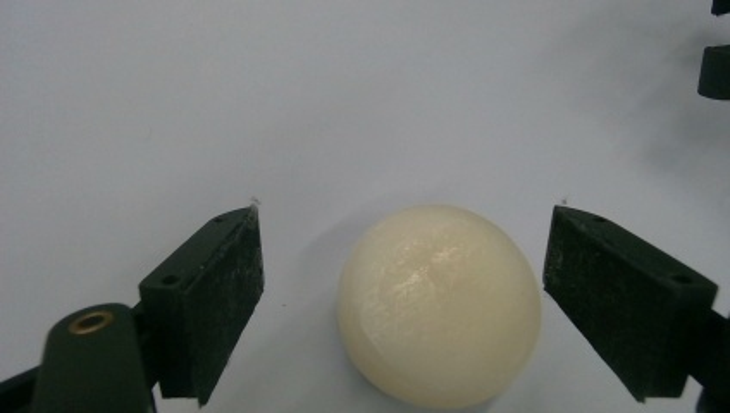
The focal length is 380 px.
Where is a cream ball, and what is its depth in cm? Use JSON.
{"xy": [439, 296], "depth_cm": 11.5}
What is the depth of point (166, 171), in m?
0.176
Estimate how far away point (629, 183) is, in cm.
18.7
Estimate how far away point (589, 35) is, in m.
0.246
